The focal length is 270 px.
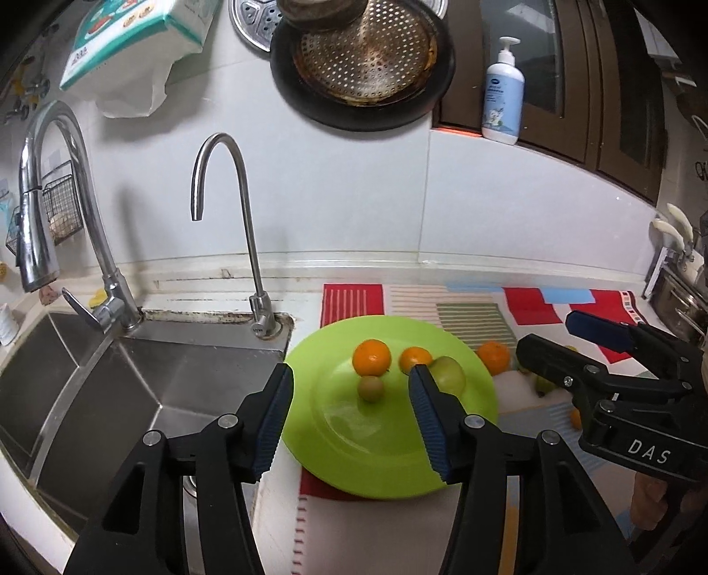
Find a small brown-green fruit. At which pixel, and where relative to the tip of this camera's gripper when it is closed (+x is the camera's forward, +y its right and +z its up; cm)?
(371, 388), offset (11.1, 1.9, -4.6)

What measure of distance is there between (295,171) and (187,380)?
0.312 m

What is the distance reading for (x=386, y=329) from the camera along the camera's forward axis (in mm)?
325

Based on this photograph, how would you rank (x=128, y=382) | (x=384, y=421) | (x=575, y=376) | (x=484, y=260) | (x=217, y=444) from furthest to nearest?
(x=484, y=260)
(x=128, y=382)
(x=384, y=421)
(x=575, y=376)
(x=217, y=444)

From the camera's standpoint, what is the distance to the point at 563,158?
0.345 metres

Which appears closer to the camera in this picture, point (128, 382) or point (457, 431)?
point (457, 431)

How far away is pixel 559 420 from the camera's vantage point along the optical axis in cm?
21.4

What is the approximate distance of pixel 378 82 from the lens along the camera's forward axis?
233mm

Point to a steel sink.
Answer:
[111, 389]

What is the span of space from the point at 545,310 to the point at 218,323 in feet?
1.740

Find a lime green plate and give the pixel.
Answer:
(354, 451)

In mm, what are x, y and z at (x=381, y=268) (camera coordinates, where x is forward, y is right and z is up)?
(406, 46, 49)

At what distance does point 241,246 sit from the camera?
0.399m

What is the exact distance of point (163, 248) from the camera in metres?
0.393

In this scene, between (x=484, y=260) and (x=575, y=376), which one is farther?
(x=484, y=260)

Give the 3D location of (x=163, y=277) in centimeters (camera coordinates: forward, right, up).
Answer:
(41.1, -34.2, 4.3)

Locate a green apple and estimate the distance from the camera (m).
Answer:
(449, 376), 0.227 m

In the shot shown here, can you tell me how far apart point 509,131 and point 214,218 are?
1.537ft

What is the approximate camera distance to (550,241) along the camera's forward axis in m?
0.385

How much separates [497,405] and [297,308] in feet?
0.954

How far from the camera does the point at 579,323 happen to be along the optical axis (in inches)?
5.56
